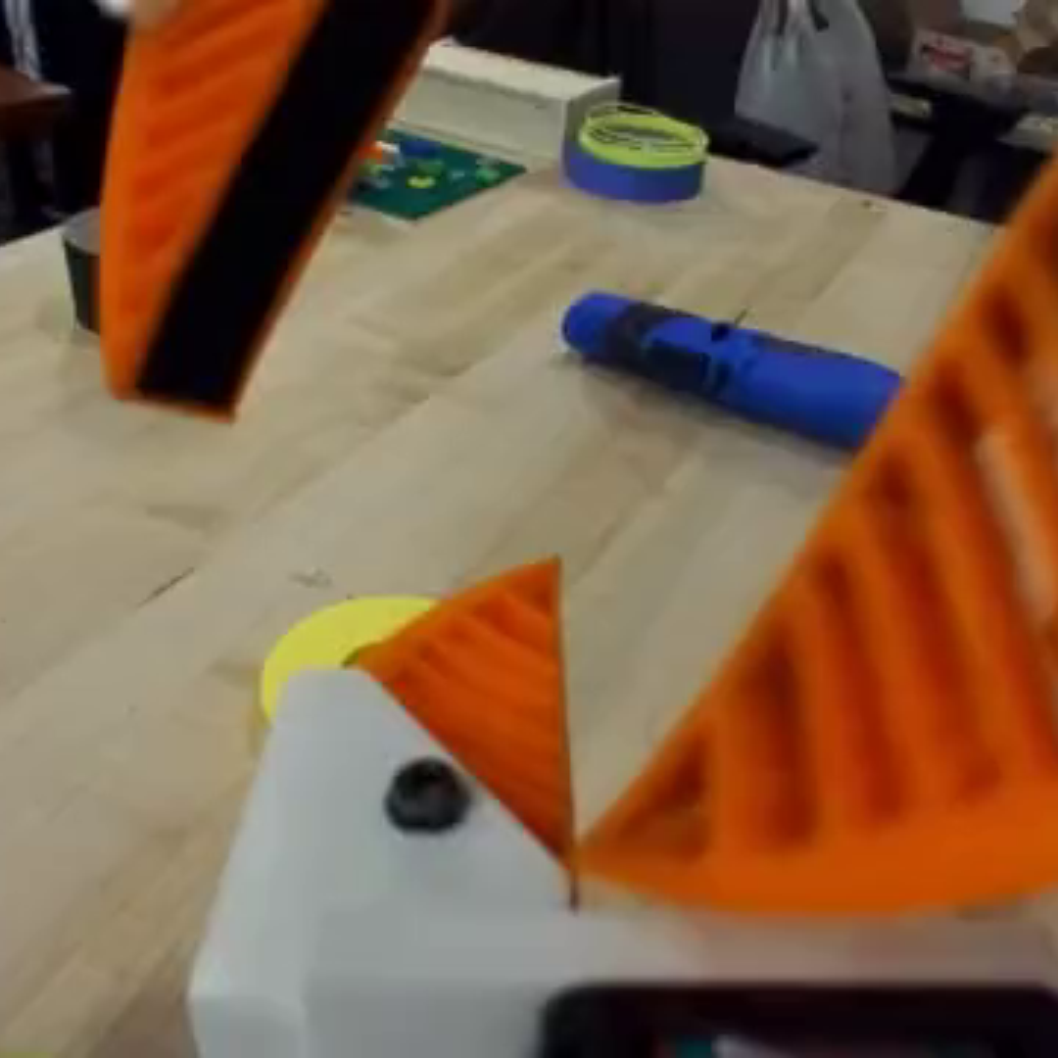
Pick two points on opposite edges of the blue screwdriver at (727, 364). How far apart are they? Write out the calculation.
True size ≈ 4.4 cm
Edges: (715, 405), (739, 326)
Size in pixels = √((739 − 715)² + (405 − 326)²) = 83 px
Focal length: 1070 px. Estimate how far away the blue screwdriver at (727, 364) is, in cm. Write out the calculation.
Distance = focal length × true size / size in pixels = 1070 × 4.4 / 83 = 56.7 cm
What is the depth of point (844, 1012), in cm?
8.1
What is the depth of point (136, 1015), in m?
0.282
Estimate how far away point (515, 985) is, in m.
0.083
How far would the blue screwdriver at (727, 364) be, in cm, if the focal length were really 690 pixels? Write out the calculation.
Distance = focal length × true size / size in pixels = 690 × 4.4 / 83 = 36.6 cm
